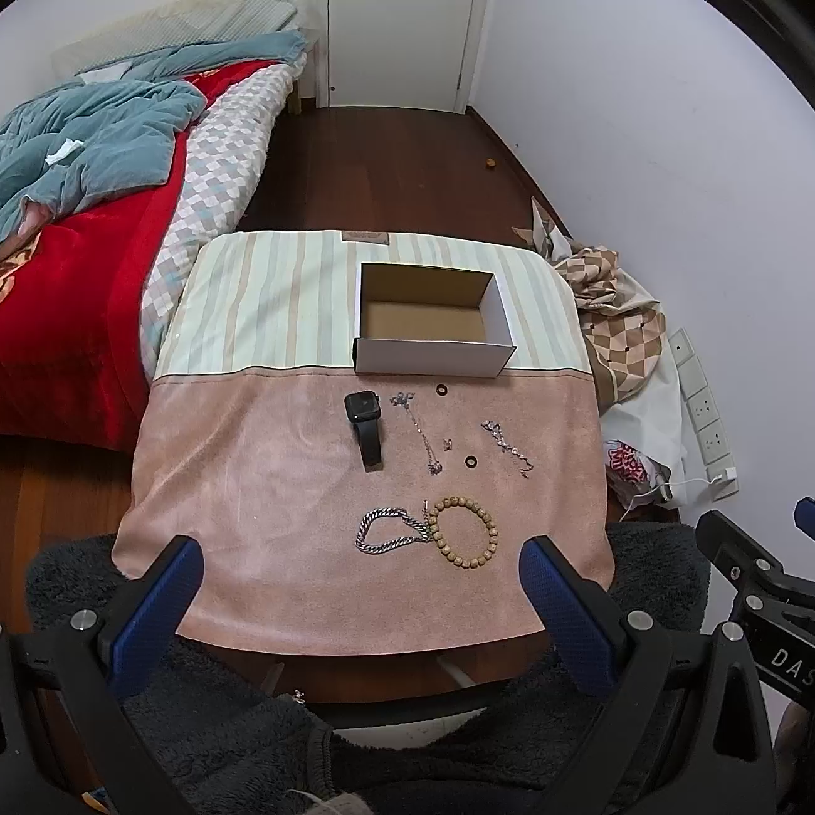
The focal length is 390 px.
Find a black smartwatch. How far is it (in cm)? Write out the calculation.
Position in the image: (361, 405)
Endpoints: (359, 392), (374, 465)
Size in the image = sqrt((374 - 359)^2 + (465 - 392)^2) = 75 px
True size ≈ 7.6 cm
Distance from the camera = focal length * true size / size in the image = 390 * 7.6 / 75 = 39.5 cm
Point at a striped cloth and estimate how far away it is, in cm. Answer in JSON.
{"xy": [267, 298], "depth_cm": 48.9}
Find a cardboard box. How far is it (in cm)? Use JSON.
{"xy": [437, 321], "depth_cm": 48.6}
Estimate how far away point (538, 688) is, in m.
0.274
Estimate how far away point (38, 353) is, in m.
0.436
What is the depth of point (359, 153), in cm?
145.5
